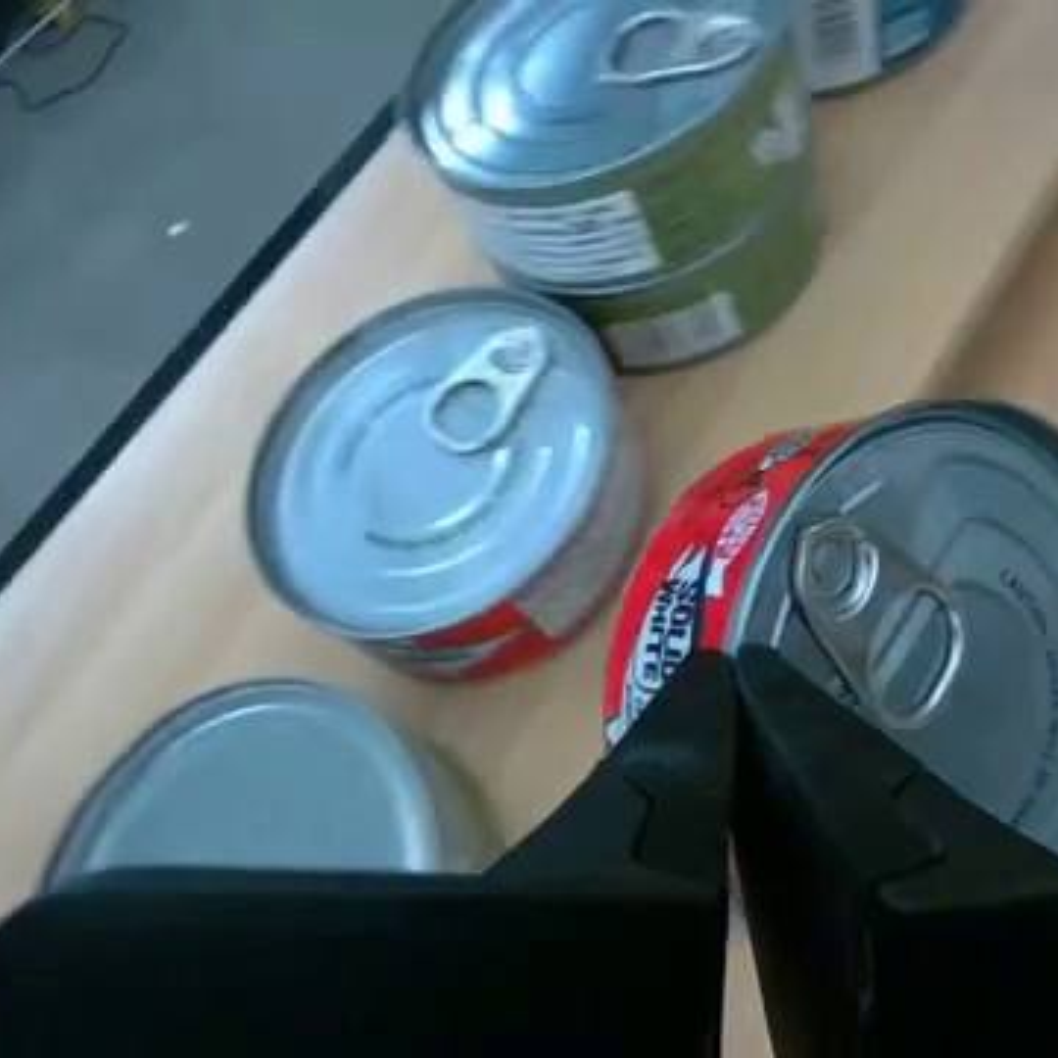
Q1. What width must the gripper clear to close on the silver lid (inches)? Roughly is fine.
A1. 3 inches

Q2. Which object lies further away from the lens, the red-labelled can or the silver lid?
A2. the silver lid

